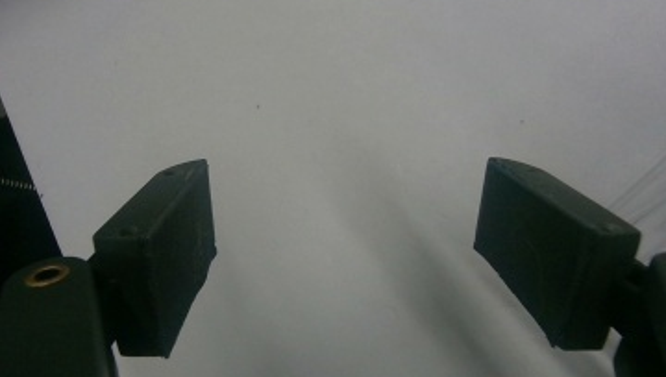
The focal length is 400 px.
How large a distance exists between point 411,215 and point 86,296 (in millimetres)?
113

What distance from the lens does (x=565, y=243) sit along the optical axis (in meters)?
0.076

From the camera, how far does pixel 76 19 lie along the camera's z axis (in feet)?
0.791

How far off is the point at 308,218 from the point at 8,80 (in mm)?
215

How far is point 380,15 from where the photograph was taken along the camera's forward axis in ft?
0.627

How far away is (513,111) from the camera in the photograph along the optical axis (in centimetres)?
15.9

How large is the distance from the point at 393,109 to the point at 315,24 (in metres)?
0.064

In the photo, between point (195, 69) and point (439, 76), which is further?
point (195, 69)

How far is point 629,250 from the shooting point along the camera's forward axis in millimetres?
70

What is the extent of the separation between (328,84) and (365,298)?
0.315 feet

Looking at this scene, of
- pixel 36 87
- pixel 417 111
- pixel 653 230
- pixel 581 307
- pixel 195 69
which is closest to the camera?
pixel 581 307

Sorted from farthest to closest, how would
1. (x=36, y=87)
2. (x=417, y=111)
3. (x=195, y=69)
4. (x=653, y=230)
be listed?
(x=36, y=87) > (x=195, y=69) > (x=417, y=111) > (x=653, y=230)

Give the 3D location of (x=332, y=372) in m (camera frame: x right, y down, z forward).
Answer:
(0.000, 0.063, 0.137)

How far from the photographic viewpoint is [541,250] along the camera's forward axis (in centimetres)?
8.3

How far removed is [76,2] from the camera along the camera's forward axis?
24.7 centimetres

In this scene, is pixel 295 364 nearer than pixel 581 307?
No

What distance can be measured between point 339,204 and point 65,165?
5.72 inches

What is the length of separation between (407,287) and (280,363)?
0.053 m

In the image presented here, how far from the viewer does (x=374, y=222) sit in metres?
0.154

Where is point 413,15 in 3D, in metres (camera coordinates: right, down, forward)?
(0.037, -0.080, 0.187)

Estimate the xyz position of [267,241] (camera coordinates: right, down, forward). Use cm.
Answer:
(-2.6, 2.1, 16.0)

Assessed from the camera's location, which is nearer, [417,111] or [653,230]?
[653,230]

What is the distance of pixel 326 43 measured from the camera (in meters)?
0.192
